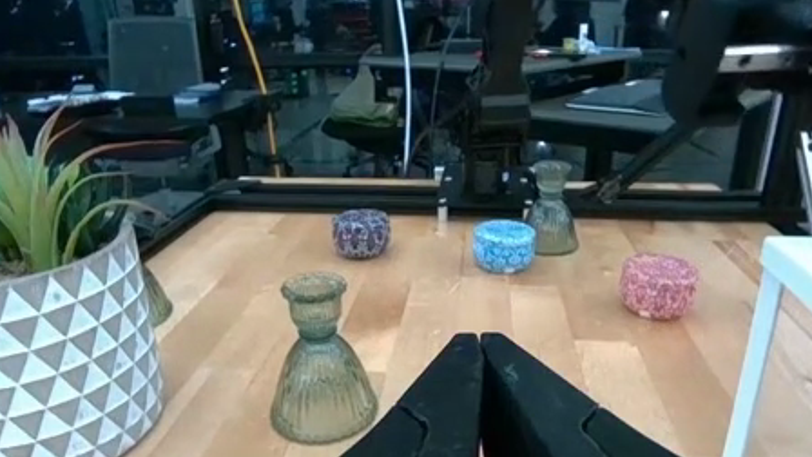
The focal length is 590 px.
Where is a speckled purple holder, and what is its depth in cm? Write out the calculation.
Location: (361, 223)
Edges: (334, 233), (388, 233)
Span in pixels = 388 - 334 = 54 px
True span ≈ 5.8 cm
Distance = focal length × true span / span in pixels = 590 × 5.8 / 54 = 63.4 cm
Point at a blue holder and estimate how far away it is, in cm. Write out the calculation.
Location: (501, 243)
Edges: (473, 246), (533, 246)
Span in pixels = 533 - 473 = 60 px
True span ≈ 6.0 cm
Distance = focal length × true span / span in pixels = 590 × 6.0 / 60 = 59.0 cm
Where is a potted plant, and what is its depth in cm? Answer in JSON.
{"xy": [2, 303], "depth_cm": 28.1}
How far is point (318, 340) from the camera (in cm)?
35.1
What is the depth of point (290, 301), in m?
0.350
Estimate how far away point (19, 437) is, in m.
0.306
